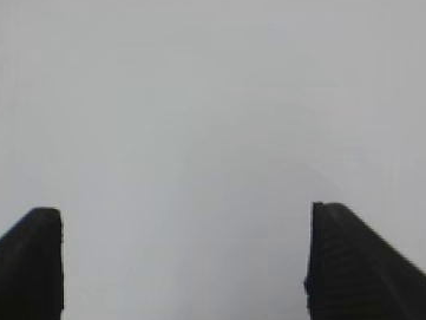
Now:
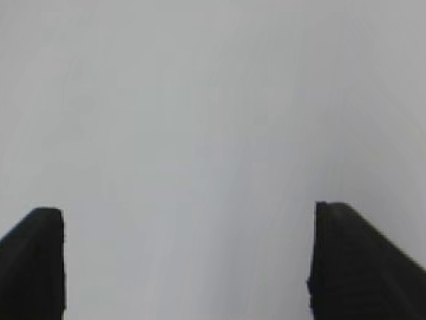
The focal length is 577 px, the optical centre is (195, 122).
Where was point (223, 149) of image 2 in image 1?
[148, 121]
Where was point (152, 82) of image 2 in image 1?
[81, 66]
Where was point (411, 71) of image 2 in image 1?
[316, 57]
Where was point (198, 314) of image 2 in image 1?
[122, 265]
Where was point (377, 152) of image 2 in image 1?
[288, 122]
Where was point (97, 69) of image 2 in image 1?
[28, 55]
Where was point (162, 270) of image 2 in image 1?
[87, 228]
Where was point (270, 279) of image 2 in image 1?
[192, 231]
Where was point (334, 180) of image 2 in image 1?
[250, 145]
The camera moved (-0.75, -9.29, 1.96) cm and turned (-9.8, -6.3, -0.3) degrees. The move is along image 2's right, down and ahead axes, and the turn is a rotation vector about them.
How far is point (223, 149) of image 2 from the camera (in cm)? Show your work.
Same point in image 1: (148, 121)
Lens distortion: small
Without the rotation = (148, 121) rotated by (9.8, 6.3, 0.3) degrees = (212, 21)
Shift in y = 21 - 149 = -128 px
Pixels from centre = 21 - 122 = -101 px
Depth = (focal length * move down - pixels from centre * move ahead) / shift = (577 * (-9.29) - (-101) * 1.96) / (-128) = (-5360.33 - (-197.96)) / (-128) = -5162.37 / (-128) = 40.3 cm
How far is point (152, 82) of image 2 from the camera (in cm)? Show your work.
Same point in image 1: (81, 66)
Lens distortion: small
Without the rotation = (81, 66) rotated by (9.8, 6.3, 0.3) degrees = (144, -35)
Shift in y = -35 - 82 = -117 px
Pixels from centre = -35 - 122 = -157 px
Depth = (focal length * move down - pixels from centre * move ahead) / shift = (577 * (-9.29) - (-157) * 1.96) / (-117) = (-5360.33 - (-307.72)) / (-117) = -5052.61 / (-117) = 43.2 cm
